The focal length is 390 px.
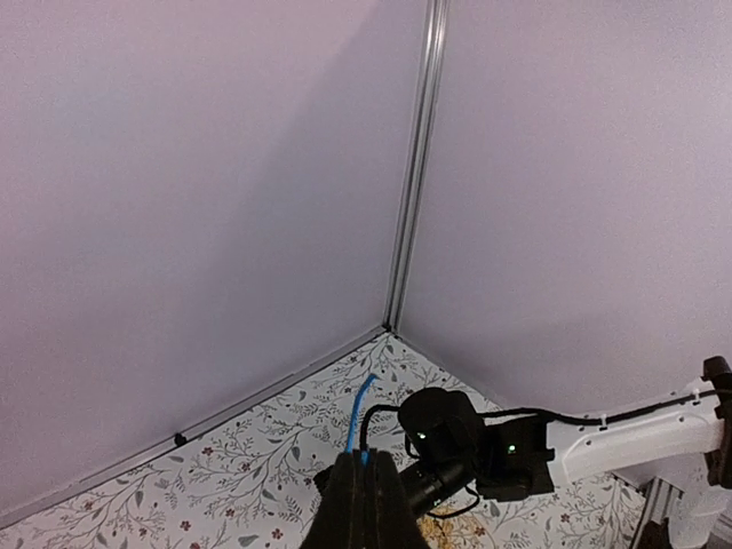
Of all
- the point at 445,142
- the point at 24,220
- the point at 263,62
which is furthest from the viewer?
the point at 445,142

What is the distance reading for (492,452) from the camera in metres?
0.36

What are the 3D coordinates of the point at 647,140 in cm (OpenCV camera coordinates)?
(43.8, -19.8, 46.6)

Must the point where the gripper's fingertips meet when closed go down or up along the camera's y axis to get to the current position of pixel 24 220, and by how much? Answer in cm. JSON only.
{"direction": "up", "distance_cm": 10.7}

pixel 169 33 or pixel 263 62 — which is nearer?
pixel 169 33

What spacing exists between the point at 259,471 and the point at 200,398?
16.7 cm

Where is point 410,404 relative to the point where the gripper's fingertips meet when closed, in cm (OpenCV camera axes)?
(4.8, 8.6, 28.7)

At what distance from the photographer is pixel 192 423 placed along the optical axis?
2.092 feet

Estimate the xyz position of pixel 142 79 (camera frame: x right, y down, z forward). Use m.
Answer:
(-0.250, -0.216, 0.360)

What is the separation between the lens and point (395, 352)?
86.5 cm

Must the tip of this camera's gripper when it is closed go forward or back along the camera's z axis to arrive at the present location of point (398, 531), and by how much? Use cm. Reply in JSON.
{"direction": "back", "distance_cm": 3.4}

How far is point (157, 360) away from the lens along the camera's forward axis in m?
0.53

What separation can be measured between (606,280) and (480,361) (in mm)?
342

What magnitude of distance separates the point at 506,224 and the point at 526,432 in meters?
0.43

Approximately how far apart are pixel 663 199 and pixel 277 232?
0.62 metres

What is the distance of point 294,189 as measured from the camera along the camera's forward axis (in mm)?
599

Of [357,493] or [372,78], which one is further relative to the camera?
[372,78]

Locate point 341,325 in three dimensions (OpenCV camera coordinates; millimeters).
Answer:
(-46, 123, 852)

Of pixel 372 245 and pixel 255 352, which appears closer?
pixel 255 352

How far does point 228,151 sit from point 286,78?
0.13 meters

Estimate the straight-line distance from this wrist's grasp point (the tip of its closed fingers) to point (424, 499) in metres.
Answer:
0.33

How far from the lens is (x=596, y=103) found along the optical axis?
50.6 centimetres

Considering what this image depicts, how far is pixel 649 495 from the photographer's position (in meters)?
0.53

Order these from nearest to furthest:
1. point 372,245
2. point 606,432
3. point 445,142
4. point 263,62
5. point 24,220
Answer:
point 606,432, point 24,220, point 263,62, point 445,142, point 372,245

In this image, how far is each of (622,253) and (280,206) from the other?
22.22 inches

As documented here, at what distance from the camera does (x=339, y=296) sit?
2.612 feet

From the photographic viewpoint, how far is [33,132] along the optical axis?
0.962 ft
